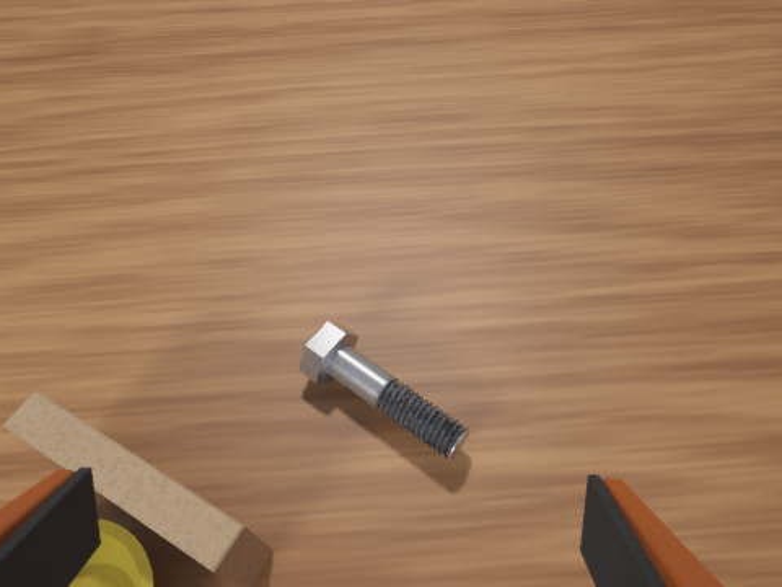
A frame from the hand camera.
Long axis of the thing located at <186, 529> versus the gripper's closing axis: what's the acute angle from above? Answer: around 29°
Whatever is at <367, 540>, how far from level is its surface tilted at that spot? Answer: around 0°
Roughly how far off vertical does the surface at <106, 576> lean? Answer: around 90°
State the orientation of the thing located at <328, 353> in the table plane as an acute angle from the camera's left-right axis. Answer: around 38°
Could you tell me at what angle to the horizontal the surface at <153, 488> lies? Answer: around 0°
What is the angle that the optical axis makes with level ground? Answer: around 57°
